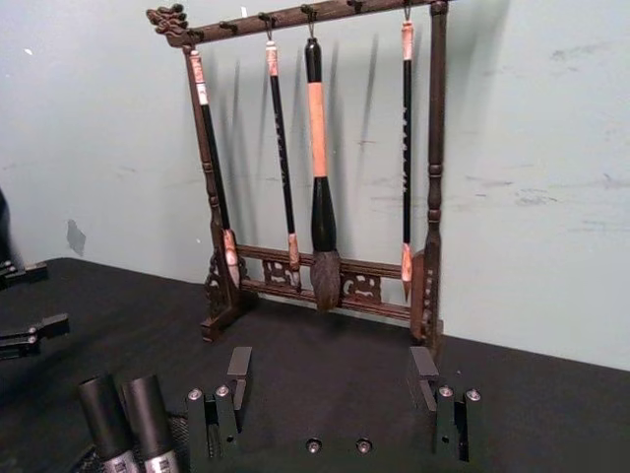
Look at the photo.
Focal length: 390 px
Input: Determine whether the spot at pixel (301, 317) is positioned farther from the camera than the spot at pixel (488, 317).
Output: Yes
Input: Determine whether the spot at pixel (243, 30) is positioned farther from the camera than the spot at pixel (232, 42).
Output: No
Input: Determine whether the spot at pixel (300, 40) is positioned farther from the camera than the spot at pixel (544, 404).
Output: Yes
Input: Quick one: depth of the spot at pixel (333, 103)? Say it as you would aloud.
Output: Forty centimetres
